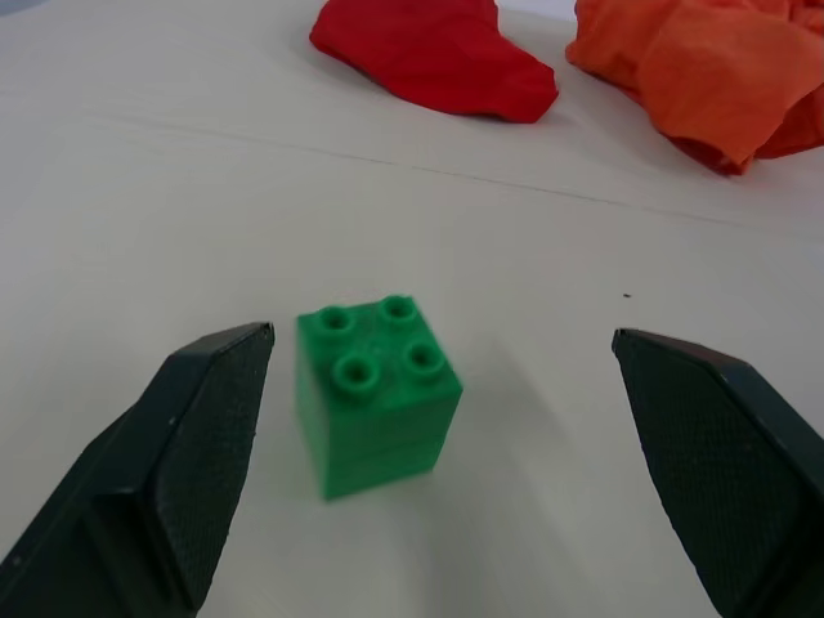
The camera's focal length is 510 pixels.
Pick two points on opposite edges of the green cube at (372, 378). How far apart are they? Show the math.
True size: about 4.4 cm
Edges: (352, 306), (401, 477)
Apparent size = sqrt((401 - 352)^2 + (477 - 306)^2) = 178 px
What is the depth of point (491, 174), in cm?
25.3
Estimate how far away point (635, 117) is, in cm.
33.0
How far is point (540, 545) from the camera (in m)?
0.118
